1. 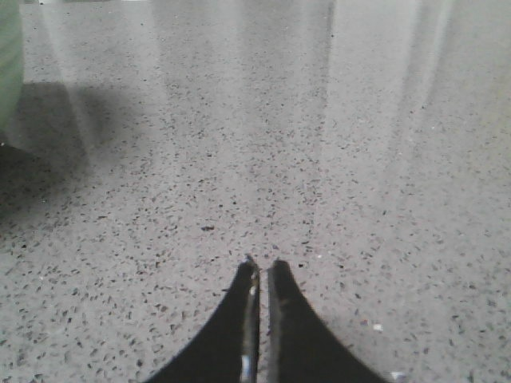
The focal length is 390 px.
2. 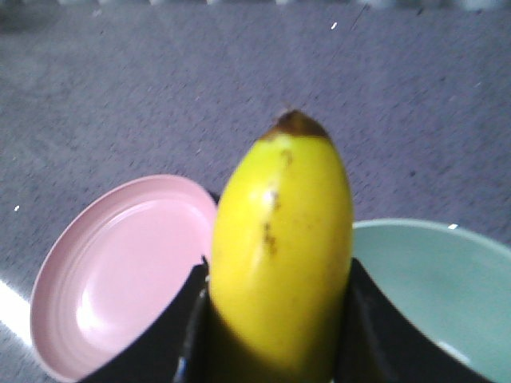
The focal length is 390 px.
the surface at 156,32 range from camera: 69.6 centimetres.
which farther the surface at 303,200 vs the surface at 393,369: The surface at 303,200.
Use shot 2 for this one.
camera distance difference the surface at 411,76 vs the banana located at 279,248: 33.4 centimetres.
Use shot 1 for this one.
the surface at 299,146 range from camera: 24.8 centimetres.
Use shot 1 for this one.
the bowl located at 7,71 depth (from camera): 20.4 centimetres.
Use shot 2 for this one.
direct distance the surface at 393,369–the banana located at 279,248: 3.3 centimetres.
